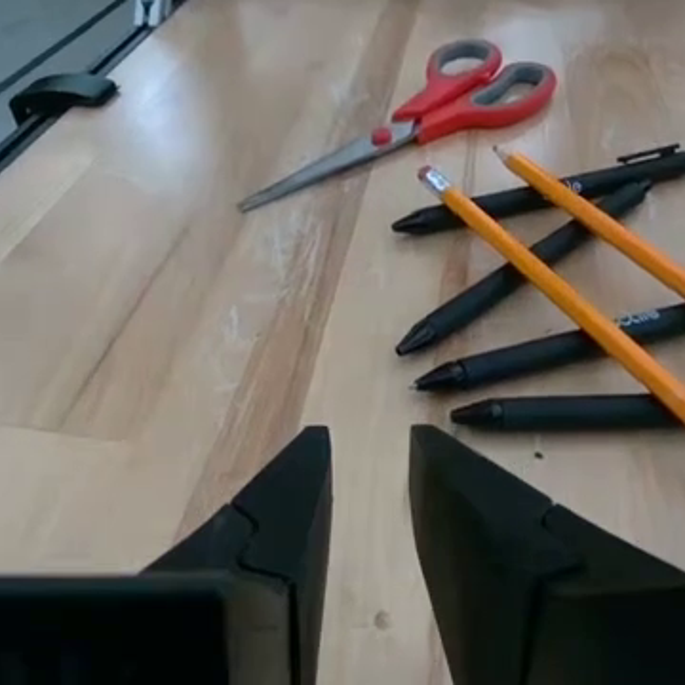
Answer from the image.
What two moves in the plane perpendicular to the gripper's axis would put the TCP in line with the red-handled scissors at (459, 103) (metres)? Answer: 0.06 metres right / 0.06 metres up
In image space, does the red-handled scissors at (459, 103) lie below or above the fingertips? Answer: above
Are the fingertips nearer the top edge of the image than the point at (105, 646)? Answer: yes
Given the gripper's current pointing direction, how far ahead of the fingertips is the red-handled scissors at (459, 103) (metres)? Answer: 0.23 metres
